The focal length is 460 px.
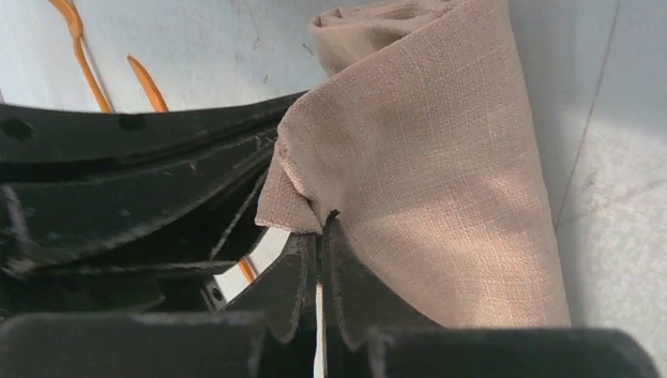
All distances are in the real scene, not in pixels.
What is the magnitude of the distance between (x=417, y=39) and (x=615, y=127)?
0.068 m

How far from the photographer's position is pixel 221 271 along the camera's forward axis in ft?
0.606

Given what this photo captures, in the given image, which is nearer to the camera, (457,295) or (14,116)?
(14,116)

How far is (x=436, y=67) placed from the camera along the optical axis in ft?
0.433

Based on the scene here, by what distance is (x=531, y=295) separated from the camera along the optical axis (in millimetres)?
166

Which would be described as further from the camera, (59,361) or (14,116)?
(14,116)

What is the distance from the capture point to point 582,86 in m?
0.141

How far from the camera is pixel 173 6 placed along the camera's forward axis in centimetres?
26.3

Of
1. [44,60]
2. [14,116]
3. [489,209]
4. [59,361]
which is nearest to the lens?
[59,361]

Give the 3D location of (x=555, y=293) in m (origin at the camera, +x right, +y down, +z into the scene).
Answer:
(0.079, 0.037, 0.167)

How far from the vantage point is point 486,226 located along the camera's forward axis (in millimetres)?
157

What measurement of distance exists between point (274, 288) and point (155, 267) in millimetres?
76

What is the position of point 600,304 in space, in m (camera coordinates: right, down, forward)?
(0.096, 0.042, 0.169)

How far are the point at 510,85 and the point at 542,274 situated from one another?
68 mm

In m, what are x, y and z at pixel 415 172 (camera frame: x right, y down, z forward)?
(0.026, -0.005, 0.147)

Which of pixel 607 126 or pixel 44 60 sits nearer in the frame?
pixel 607 126

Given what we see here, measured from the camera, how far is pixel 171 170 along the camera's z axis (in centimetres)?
14.2

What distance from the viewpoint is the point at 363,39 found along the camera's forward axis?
157 mm

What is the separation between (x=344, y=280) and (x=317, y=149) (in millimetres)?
44

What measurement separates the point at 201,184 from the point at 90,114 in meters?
0.040

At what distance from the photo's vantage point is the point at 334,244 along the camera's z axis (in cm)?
11.6

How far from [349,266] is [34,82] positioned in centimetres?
52.1

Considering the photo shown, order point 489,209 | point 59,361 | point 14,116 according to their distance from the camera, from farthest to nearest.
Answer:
point 489,209, point 14,116, point 59,361
